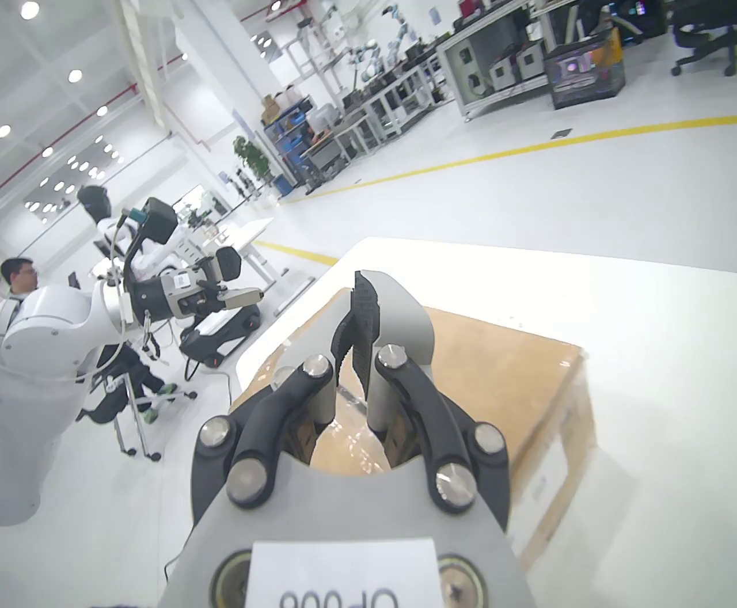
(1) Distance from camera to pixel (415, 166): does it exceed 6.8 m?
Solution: no
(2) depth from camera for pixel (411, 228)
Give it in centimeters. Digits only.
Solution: 213.0
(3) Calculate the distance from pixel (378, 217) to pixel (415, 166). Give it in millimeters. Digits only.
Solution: 916
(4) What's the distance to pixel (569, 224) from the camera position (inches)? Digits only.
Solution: 49.9
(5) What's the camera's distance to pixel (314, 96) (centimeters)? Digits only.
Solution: 507.4
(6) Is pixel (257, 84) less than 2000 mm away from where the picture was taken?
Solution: no
